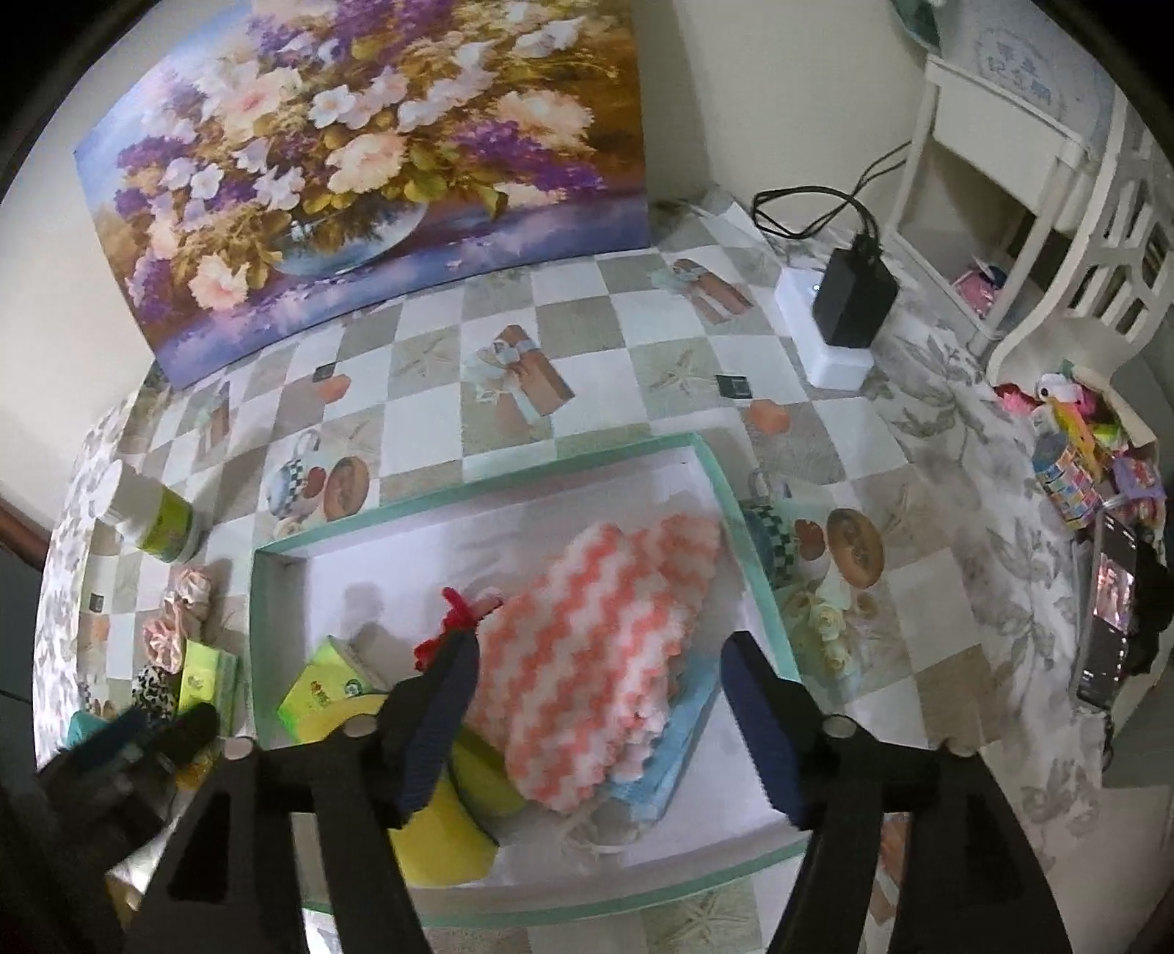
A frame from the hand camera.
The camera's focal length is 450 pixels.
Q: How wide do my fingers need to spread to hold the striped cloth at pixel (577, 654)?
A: 7.9 centimeters
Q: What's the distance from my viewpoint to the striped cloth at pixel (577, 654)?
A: 17.7 centimeters
